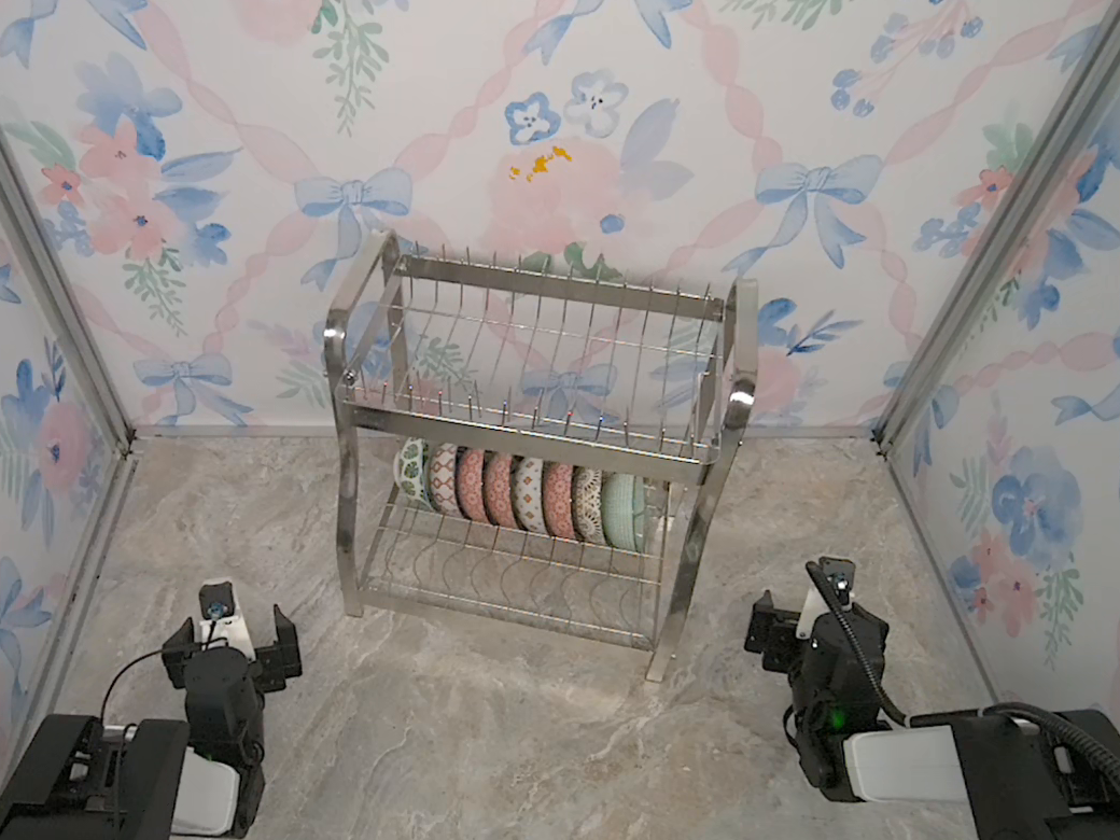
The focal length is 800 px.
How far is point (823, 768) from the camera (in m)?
0.72
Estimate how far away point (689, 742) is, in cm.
92.4
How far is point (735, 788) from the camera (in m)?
0.89
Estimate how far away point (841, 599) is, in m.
0.79
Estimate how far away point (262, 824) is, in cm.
86.1
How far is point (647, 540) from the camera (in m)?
1.07
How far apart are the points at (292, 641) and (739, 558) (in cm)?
60.7
